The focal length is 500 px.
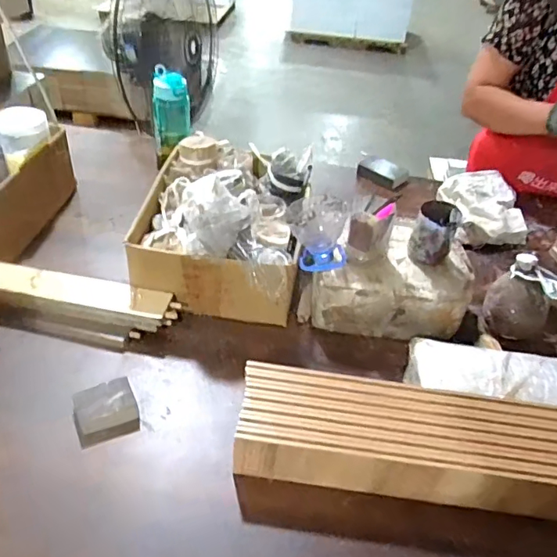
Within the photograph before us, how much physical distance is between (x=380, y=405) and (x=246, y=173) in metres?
0.456

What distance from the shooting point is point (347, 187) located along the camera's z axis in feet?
3.662

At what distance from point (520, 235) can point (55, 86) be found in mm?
2336

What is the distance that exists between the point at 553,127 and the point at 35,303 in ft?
2.970

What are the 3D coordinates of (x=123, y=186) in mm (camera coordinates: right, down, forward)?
(-311, -185, 1015)

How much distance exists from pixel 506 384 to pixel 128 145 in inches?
36.81

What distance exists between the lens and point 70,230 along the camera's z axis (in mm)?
888

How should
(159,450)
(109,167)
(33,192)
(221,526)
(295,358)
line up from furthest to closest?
1. (109,167)
2. (33,192)
3. (295,358)
4. (159,450)
5. (221,526)

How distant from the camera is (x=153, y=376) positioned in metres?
0.671

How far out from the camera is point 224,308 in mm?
755

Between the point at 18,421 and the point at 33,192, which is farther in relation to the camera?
the point at 33,192

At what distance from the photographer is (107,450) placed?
0.587 m

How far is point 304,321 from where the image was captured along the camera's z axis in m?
0.778

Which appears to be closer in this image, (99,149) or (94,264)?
(94,264)

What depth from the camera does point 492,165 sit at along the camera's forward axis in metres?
1.159

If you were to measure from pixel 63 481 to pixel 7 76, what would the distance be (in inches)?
63.88

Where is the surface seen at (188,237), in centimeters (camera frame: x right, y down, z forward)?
(-13.4, -6.2, 75.7)

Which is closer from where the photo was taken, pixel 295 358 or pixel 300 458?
pixel 300 458

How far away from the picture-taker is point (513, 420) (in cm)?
58.0

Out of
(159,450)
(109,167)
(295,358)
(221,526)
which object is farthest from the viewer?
(109,167)

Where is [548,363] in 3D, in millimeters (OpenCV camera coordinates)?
(360, 113, 673)

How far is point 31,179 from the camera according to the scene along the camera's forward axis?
0.814 meters

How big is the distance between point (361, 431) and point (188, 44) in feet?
3.577
